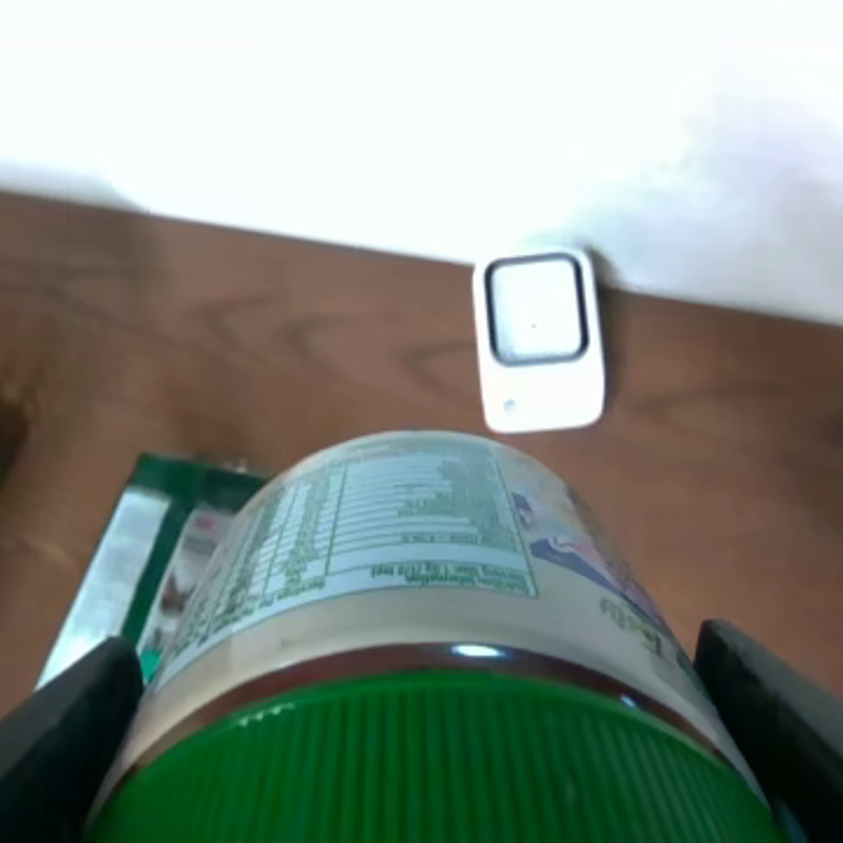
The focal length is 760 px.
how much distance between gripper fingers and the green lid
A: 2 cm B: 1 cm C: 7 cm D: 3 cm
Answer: D
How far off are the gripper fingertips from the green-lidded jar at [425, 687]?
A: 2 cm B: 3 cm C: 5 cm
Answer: B
